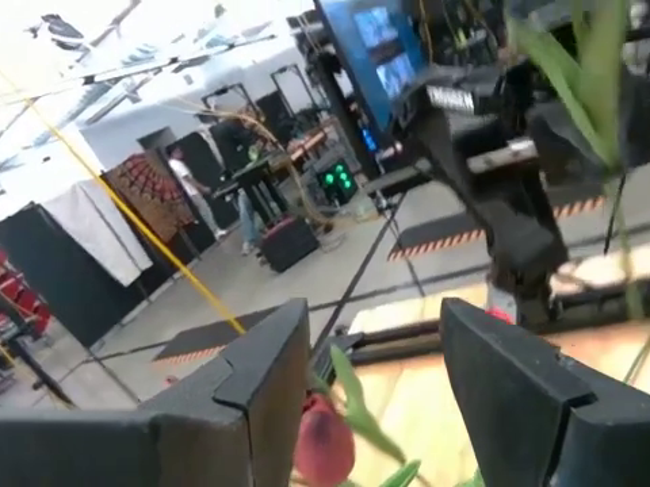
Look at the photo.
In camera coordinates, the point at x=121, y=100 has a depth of 5198 mm.
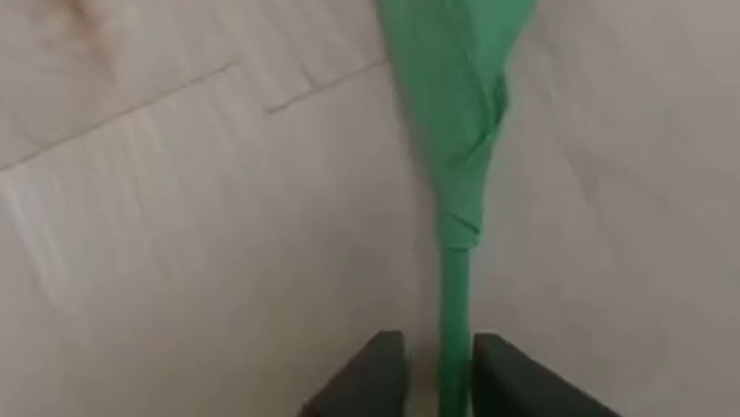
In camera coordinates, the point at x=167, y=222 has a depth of 102 mm.
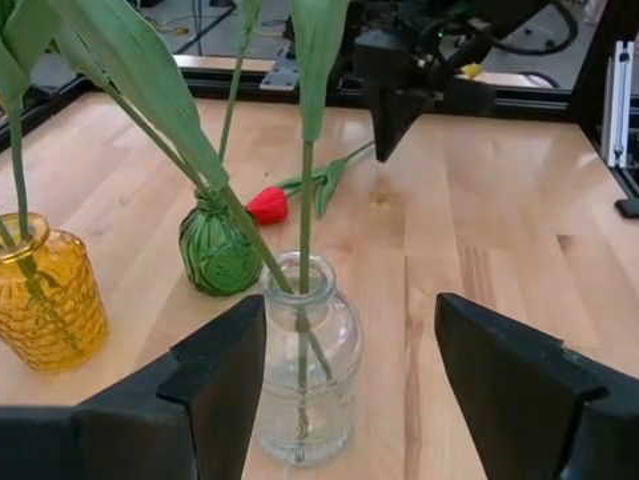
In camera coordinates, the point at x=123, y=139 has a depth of 556 mm.
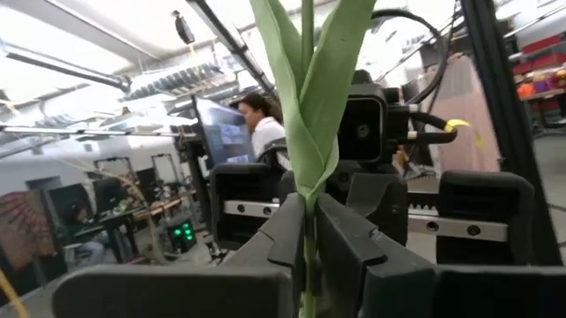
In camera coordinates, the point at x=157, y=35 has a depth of 3672 mm.
